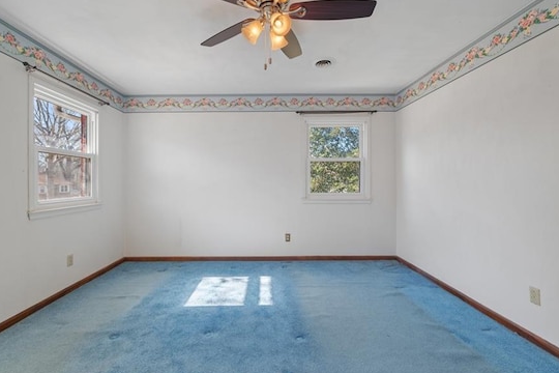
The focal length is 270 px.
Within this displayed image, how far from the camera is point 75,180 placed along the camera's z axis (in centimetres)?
276

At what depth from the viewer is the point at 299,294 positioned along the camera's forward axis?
2656 millimetres

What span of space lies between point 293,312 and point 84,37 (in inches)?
113

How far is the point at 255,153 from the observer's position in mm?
3665

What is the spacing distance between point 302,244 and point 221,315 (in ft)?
5.74

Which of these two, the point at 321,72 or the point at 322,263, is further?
the point at 322,263

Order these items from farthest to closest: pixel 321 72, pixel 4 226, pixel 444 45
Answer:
pixel 321 72, pixel 444 45, pixel 4 226

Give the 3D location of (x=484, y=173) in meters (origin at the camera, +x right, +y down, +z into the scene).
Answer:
(1.72, -0.11, 2.35)

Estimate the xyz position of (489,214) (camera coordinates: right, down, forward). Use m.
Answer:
(1.72, 0.23, 2.33)

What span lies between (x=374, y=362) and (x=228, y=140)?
9.44 feet

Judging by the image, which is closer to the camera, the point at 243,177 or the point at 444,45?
the point at 444,45

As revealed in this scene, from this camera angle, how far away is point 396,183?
3.81 m

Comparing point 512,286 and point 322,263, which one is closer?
point 512,286

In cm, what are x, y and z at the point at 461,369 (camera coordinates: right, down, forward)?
(107, 108, 169)

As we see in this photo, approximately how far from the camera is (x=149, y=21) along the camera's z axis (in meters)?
1.85

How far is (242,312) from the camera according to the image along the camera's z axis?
2276mm

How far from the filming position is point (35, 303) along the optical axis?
2190 millimetres

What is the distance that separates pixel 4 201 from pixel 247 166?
2439mm

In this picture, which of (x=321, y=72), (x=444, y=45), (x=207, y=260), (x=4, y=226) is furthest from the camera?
(x=207, y=260)

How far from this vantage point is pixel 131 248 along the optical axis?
359 centimetres

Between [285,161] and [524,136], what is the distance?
93.9 inches

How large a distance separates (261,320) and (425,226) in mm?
2187

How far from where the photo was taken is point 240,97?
362cm
